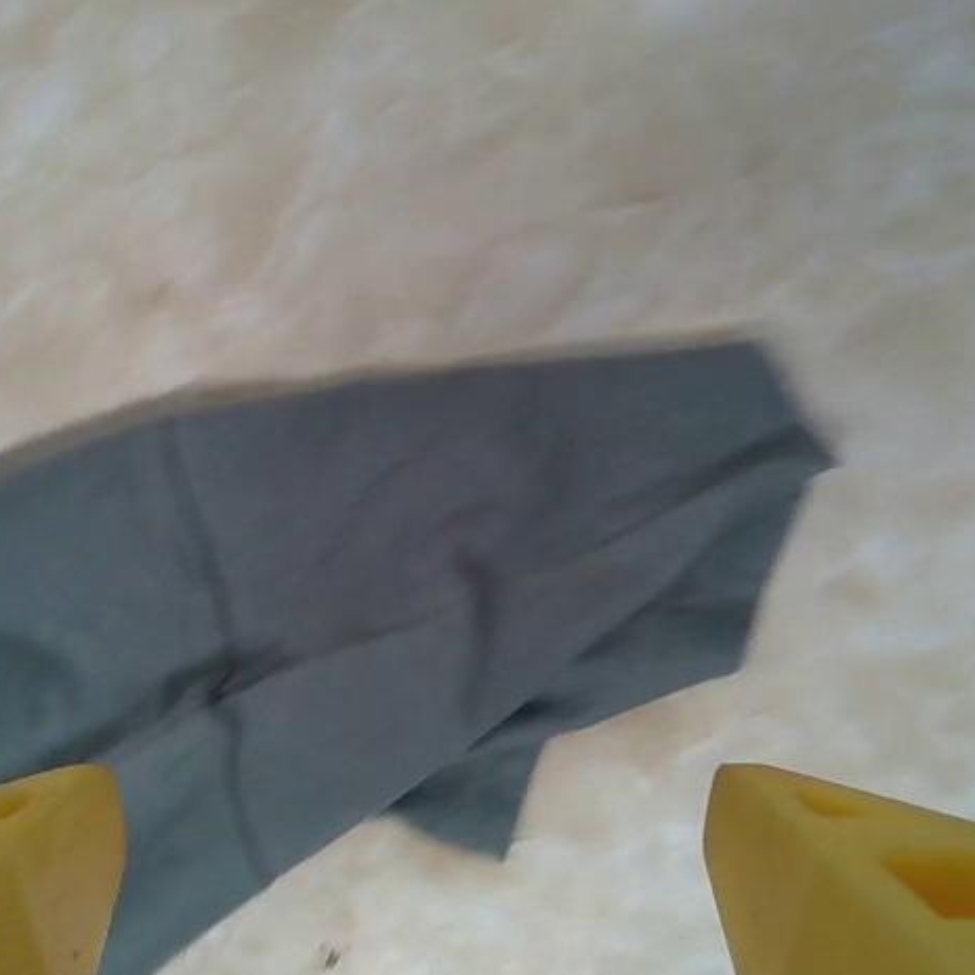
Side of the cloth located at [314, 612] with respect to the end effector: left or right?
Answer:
left
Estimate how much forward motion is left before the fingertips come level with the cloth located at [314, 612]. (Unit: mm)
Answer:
145
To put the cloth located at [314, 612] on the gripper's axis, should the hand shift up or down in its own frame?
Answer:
down
